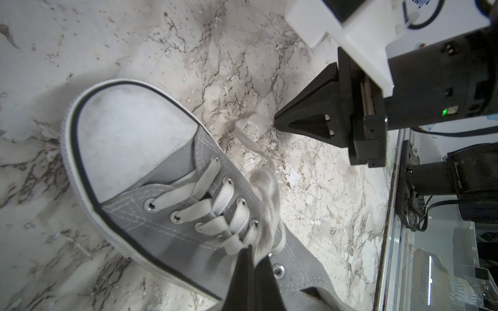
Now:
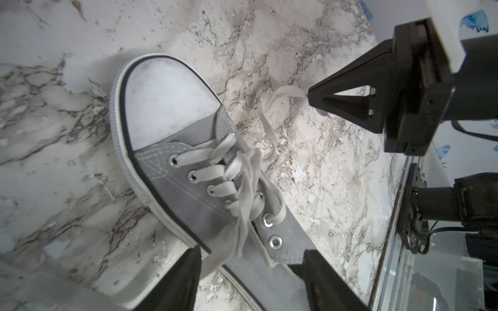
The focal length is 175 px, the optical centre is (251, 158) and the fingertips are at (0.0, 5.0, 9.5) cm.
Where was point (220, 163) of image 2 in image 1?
[205, 197]
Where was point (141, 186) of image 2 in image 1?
[117, 240]
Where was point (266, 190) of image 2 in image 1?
[261, 218]
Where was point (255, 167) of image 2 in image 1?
[245, 191]
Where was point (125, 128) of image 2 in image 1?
[85, 179]
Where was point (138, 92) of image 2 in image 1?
[94, 134]
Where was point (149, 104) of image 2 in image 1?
[109, 146]
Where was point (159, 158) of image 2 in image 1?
[132, 206]
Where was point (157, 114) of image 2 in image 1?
[121, 156]
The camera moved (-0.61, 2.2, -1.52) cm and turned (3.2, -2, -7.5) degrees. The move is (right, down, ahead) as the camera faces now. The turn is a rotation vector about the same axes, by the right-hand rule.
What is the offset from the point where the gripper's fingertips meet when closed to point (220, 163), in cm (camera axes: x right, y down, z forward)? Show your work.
Same point in image 1: (205, 197)
Lens distortion: small
Corrected for the turn = (205, 197) rotated by (-3.2, 2, 7.5) degrees = (206, 201)
Parallax in y = 201 − 163 = 38 px
Pixels from centre = 201 − 158 = 43 px
Depth = (focal length × move down − pixels from centre × move ahead) / parallax = (175 × 2.2 − 43 × (-1.52)) / 38 = (385 − (-65.36)) / 38 = 450.36 / 38 = 11.9 cm
Right of the camera = (x − centre x) × depth / focal length = (220 − 251) × 11.9 / 175 = -2.1 cm
Down from the camera = (y − centre y) × depth / focal length = (163 − 158) × 11.9 / 175 = 0.3 cm
From the fingertips = (right, down, depth) − fingertips = (-2.1, 0.3, 11.9) − (0.0, 5.0, 9.5) = (-2.1, -4.7, 2.4) cm
Between the fingers? no
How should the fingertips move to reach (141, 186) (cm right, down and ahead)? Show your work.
Same point in image 1: (117, 240)
Lens distortion: small
Corrected for the turn = (117, 240) rotated by (-3.2, 2, 7.5) degrees = (113, 232)
Parallax in y = 232 − 186 = 46 px
Pixels from centre = 232 − 158 = 74 px
Depth = (focal length × move down − pixels from centre × move ahead) / parallax = (175 × 2.2 − 74 × (-1.52)) / 46 = (385 − (-112.48)) / 46 = 497.48 / 46 = 10.8 cm
Right of the camera = (x − centre x) × depth / focal length = (141 − 251) × 10.8 / 175 = -6.8 cm
Down from the camera = (y − centre y) × depth / focal length = (186 − 158) × 10.8 / 175 = 1.7 cm
From the fingertips = (right, down, depth) − fingertips = (-6.8, 1.7, 10.8) − (0.0, 5.0, 9.5) = (-6.8, -3.3, 1.3) cm
Between the fingers? no
